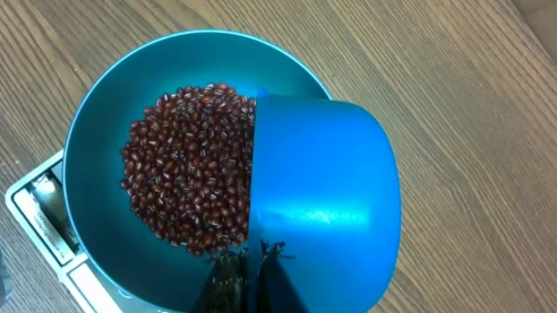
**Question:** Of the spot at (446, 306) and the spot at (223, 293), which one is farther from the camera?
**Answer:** The spot at (446, 306) lies farther out.

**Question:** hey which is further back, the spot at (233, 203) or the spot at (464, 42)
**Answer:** The spot at (464, 42) is farther.

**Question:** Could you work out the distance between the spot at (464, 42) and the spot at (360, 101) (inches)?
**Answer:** About 4.8 in.

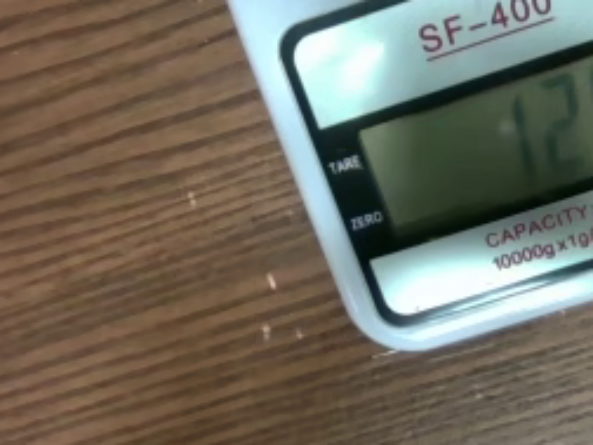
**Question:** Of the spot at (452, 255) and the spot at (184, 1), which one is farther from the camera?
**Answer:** The spot at (184, 1) lies farther out.

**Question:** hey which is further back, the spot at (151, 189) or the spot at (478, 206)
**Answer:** The spot at (151, 189) is farther.

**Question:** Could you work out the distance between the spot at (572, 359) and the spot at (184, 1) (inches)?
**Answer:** About 4.1 in.

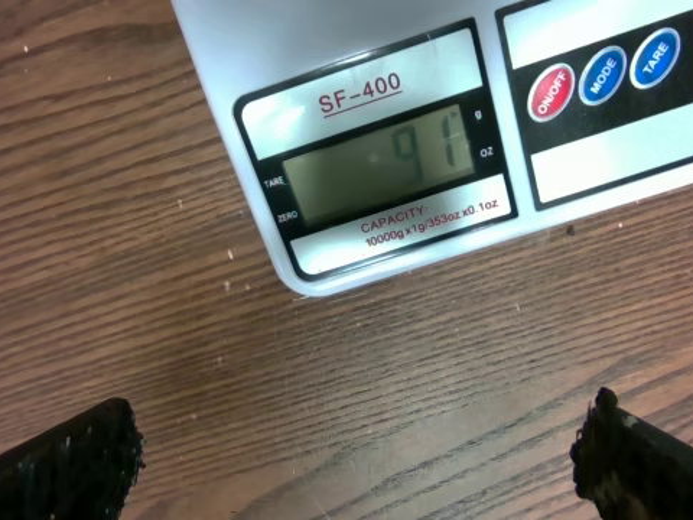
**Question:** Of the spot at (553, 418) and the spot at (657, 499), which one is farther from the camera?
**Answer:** The spot at (553, 418) lies farther out.

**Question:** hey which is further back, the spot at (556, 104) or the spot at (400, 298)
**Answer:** The spot at (400, 298) is farther.

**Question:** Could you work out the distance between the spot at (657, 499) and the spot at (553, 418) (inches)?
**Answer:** About 3.8 in.

